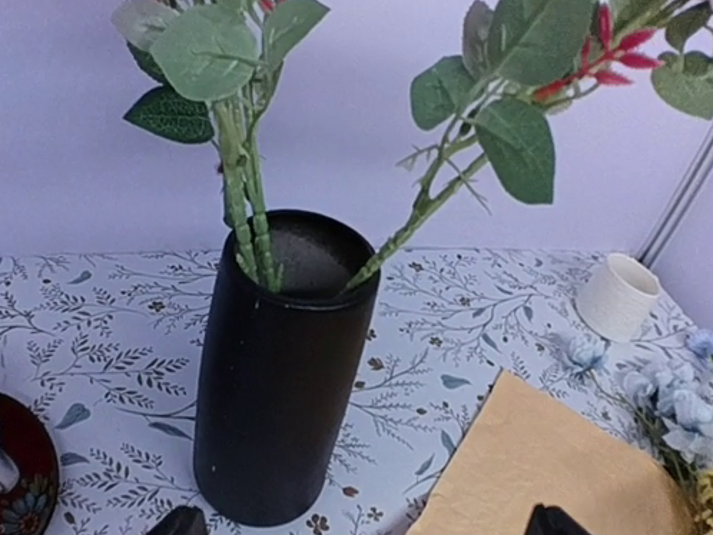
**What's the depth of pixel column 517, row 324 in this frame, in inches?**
roughly 22.3 inches

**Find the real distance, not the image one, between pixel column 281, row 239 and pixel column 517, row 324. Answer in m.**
roughly 0.419 metres

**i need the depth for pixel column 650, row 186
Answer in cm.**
roughly 72.4 centimetres

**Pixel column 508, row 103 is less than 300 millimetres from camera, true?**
yes

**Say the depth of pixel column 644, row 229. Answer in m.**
roughly 0.801 metres

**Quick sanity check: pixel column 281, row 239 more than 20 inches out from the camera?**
no

